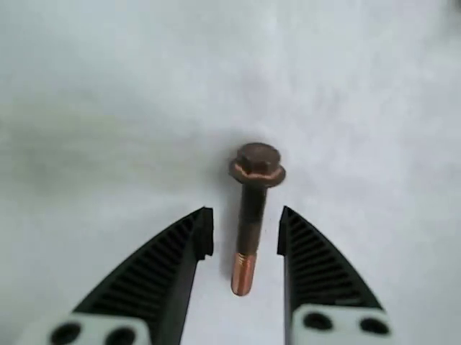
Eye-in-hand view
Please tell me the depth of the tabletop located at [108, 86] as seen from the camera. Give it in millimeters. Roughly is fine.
117 mm.

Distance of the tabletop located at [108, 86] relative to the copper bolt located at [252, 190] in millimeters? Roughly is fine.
65 mm.

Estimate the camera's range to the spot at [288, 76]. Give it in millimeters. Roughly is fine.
116 mm.

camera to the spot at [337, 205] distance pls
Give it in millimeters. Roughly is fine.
140 mm.

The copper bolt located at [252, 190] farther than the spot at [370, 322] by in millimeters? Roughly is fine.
50 mm.

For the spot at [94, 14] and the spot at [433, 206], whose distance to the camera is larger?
The spot at [433, 206].

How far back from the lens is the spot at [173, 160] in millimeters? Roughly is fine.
130 mm.

